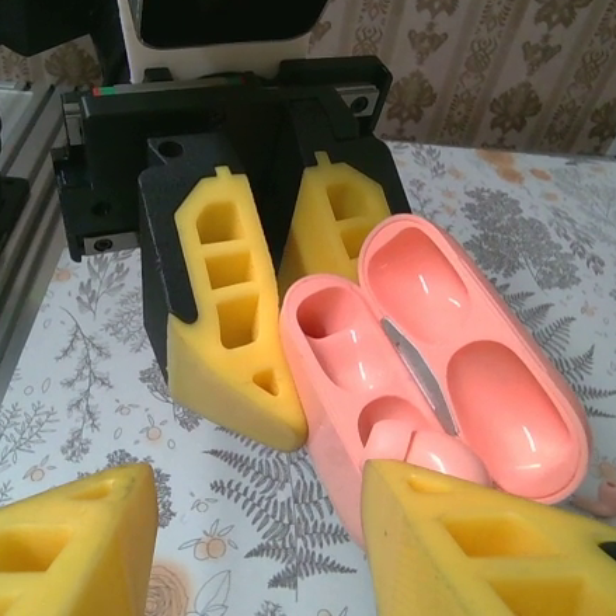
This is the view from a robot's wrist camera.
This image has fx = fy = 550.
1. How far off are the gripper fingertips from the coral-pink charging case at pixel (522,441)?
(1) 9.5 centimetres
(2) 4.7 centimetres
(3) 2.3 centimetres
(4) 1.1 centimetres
2
